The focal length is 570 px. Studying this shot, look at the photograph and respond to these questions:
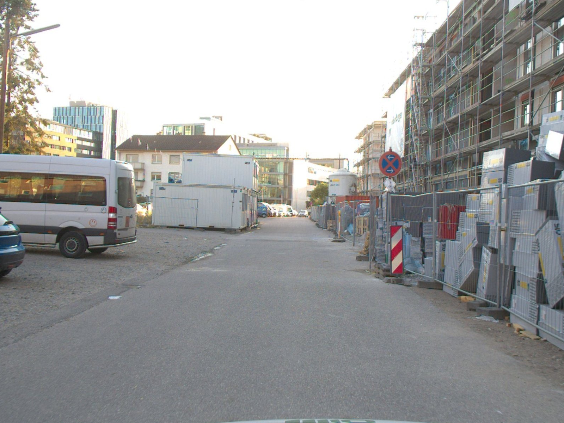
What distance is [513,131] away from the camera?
23355 millimetres

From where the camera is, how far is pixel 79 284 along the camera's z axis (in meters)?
11.4

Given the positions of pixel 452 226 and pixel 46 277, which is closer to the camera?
pixel 46 277

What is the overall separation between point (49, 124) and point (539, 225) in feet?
164

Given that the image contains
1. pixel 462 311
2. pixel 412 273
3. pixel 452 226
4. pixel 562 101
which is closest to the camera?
pixel 462 311

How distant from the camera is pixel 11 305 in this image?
8748 mm

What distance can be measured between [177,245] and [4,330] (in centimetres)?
1567

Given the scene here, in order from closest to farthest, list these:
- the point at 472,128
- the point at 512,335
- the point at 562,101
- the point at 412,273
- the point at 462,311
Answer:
the point at 512,335
the point at 462,311
the point at 412,273
the point at 562,101
the point at 472,128

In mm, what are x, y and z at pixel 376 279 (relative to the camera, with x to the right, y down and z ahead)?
(2232, 1517, 13338)

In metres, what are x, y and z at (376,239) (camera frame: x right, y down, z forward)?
(2.93, 0.84, 17.56)

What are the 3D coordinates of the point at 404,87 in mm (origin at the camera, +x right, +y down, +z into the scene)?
(10176, -9860, 47052)

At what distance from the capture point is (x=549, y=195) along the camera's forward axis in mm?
7596

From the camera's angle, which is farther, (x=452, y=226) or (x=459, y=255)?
(x=452, y=226)

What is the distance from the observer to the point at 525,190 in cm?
893

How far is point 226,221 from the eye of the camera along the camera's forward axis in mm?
38942

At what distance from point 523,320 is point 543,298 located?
0.70m

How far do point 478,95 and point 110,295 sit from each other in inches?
1065

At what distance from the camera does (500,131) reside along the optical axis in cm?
2899

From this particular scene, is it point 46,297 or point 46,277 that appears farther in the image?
point 46,277

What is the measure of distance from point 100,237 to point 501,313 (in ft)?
35.1

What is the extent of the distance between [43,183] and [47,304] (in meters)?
7.45

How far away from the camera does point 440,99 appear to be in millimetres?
37637

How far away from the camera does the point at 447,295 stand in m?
11.2
